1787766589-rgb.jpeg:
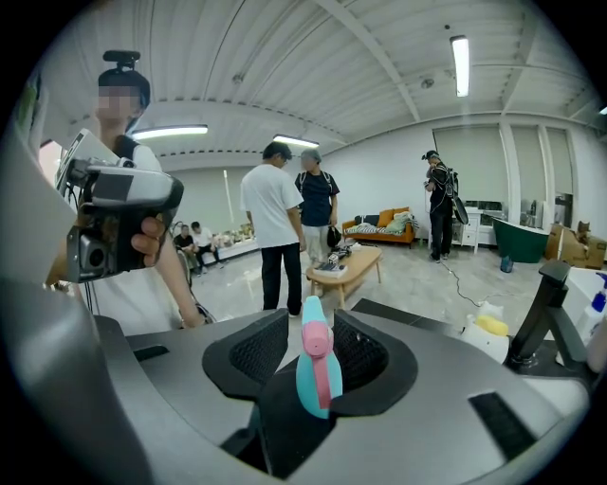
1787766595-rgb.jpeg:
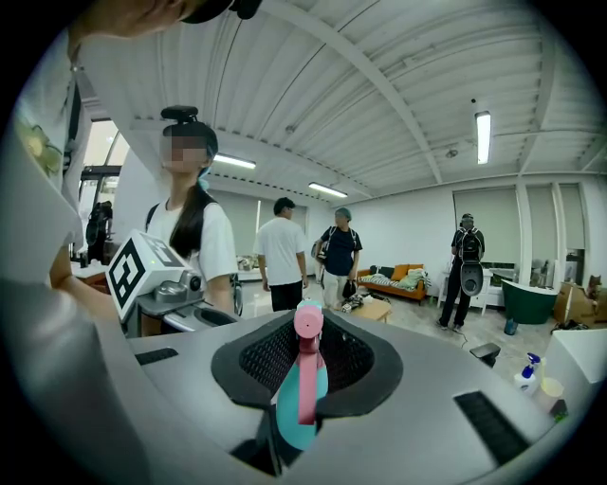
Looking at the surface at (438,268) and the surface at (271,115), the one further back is the surface at (438,268).
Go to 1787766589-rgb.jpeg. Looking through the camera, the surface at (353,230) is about three hundred thirty-four centimetres away.
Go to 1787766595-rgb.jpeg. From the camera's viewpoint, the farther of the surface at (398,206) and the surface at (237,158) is the surface at (398,206).
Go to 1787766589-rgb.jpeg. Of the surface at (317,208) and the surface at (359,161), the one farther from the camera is the surface at (359,161).
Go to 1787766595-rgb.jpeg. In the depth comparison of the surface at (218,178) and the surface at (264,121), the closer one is the surface at (264,121).
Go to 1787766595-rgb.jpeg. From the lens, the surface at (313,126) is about one hundred sixty-seven centimetres away.
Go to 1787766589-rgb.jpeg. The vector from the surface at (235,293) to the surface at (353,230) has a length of two hundred eighty-one centimetres.
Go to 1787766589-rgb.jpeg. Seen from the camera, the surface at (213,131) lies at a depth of two hundred centimetres.
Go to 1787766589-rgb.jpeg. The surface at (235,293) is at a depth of one hundred eighty-three centimetres.
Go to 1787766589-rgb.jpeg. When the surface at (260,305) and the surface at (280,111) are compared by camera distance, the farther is the surface at (280,111).
